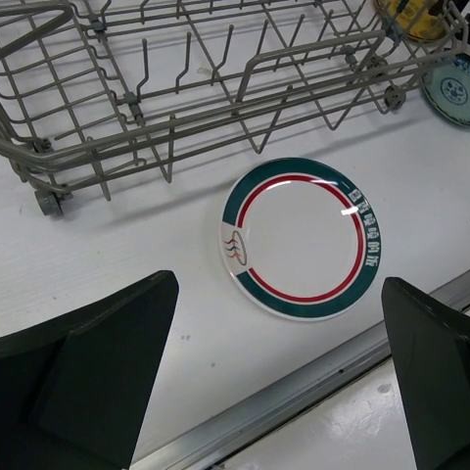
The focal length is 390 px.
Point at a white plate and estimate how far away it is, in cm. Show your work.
Location: (303, 249)
Opposite edges: (220, 239), (380, 239)
Apparent span = 380 - 220 = 160 px
Physical span ~ 19.6 cm
Distance from the camera = focal length * physical span / apparent span = 390 * 19.6 / 160 = 47.8 cm
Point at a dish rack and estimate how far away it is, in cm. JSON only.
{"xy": [102, 92], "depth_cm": 40.9}
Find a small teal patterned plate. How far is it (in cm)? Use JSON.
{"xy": [459, 88], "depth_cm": 63.7}
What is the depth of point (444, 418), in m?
0.088
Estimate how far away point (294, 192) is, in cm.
47.6
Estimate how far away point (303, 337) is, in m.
0.434
